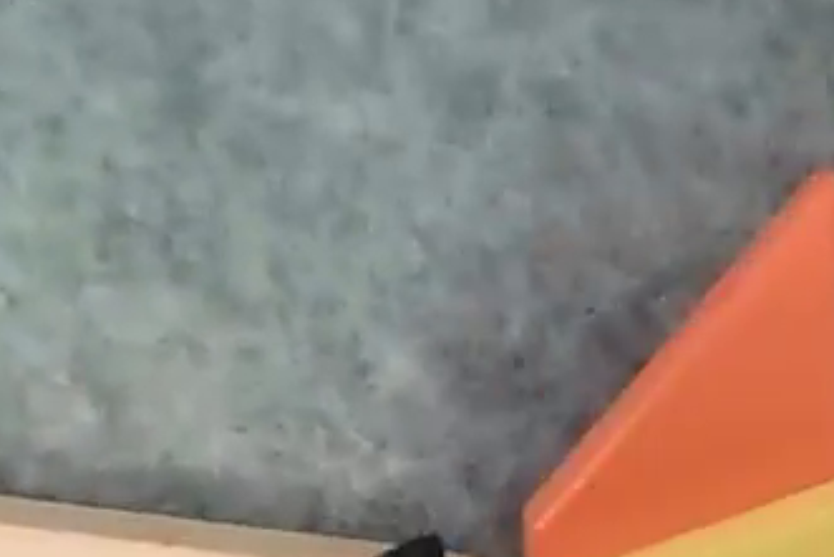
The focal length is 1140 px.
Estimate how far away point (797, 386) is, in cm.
11.9
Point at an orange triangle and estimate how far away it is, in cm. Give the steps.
Location: (731, 422)
Edges: (659, 352), (812, 484)
Span in the image = √((812 − 659)² + (484 − 352)²) = 202 px
Physical span ≈ 2.1 cm
Depth = focal length × physical span / span in the image = 1140 × 2.1 / 202 = 11.9 cm
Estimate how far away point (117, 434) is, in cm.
13.3
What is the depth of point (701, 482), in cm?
12.1
